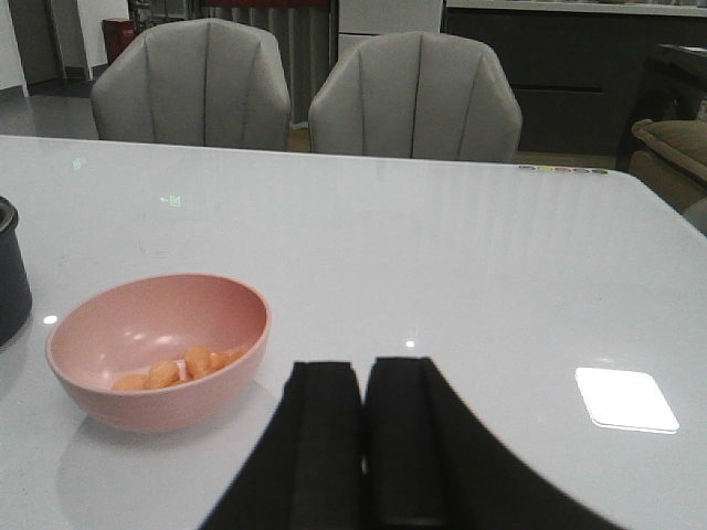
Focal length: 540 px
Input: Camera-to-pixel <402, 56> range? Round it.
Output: 127 cm
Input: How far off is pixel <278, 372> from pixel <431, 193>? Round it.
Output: 43 cm
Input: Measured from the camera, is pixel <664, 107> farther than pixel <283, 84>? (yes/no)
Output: yes
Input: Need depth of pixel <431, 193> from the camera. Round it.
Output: 76 cm
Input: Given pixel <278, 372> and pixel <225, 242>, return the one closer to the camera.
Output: pixel <278, 372>
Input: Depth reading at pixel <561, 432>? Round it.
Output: 35 cm
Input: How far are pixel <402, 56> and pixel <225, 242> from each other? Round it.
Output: 85 cm
